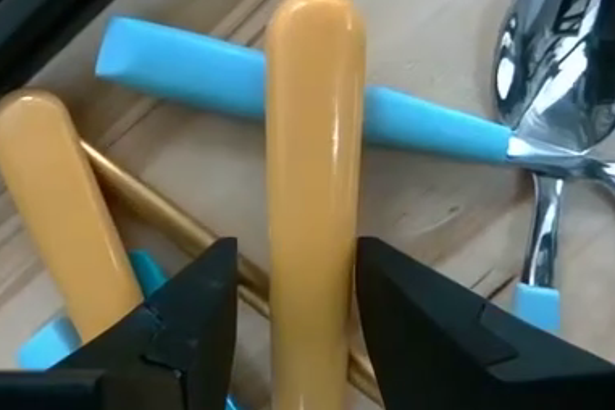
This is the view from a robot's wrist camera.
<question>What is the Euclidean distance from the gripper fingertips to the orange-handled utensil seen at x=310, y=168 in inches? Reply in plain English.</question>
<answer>approx 1.0 inches</answer>
